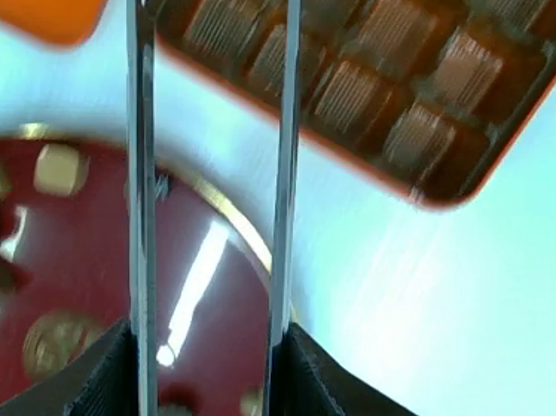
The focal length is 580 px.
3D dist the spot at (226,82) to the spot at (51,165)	12.3 centimeters
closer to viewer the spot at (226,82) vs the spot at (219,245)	the spot at (226,82)
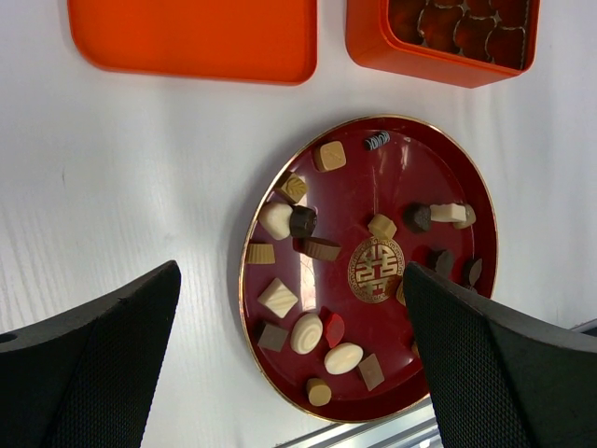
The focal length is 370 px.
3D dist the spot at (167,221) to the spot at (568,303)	56.5 centimeters
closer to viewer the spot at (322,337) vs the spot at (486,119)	the spot at (322,337)
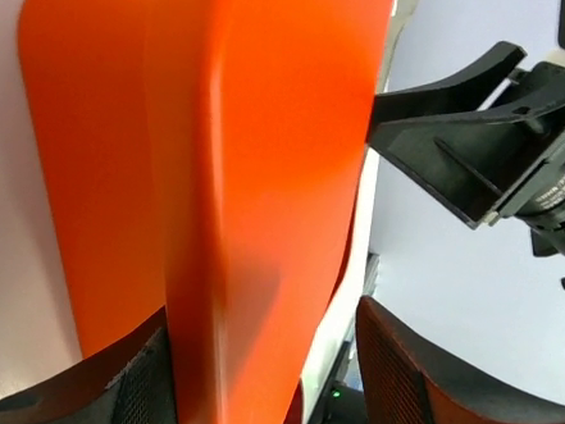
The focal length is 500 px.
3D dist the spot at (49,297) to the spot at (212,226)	9.7 centimeters
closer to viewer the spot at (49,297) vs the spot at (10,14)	the spot at (10,14)
